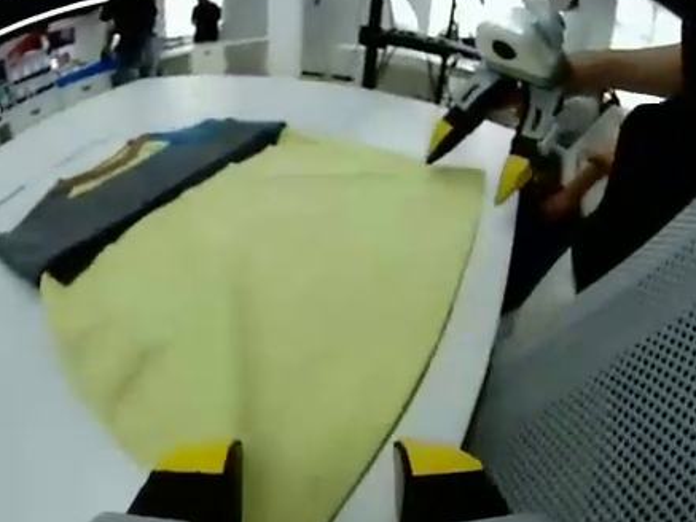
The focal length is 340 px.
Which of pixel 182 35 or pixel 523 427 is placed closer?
pixel 523 427

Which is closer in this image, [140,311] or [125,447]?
[125,447]

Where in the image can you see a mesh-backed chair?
(621, 403)

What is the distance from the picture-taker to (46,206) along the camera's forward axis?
0.252m

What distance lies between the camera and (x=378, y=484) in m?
0.119

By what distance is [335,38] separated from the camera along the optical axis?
418.1 centimetres

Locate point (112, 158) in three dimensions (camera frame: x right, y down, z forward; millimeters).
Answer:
(-287, -138, 333)

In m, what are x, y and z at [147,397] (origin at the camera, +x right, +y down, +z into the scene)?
(-0.094, 0.062, 0.129)

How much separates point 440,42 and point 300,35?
4.310m

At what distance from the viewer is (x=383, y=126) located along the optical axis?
1.487 feet

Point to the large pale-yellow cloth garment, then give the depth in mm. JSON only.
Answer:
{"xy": [271, 292], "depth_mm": 192}

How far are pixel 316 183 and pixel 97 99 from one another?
913mm

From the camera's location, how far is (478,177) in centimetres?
34.0

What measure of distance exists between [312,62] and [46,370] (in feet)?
17.659

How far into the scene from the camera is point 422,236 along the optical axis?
0.825ft

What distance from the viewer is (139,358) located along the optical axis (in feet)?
0.470

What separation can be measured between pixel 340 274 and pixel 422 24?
4.901 meters

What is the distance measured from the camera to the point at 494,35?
222mm

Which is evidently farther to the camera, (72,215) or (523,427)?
(72,215)
